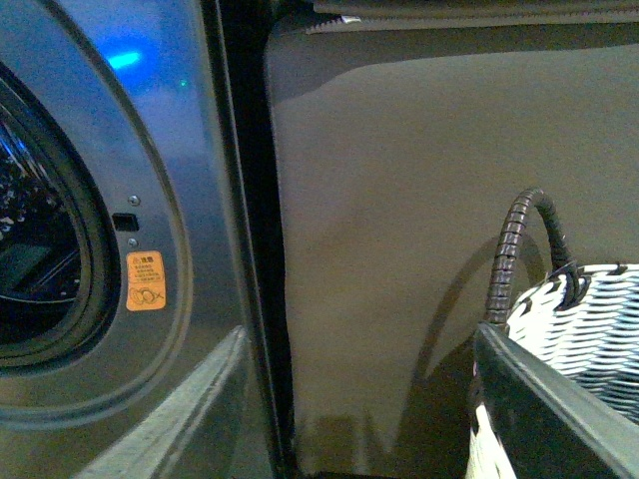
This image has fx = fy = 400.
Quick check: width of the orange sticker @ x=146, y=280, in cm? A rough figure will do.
3 centimetres
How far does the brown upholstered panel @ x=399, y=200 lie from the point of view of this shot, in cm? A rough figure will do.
28 centimetres
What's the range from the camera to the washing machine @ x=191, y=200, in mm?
284 millimetres
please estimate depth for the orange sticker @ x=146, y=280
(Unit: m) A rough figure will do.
0.32 metres
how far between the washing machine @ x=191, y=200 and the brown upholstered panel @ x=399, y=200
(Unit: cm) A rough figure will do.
15 centimetres
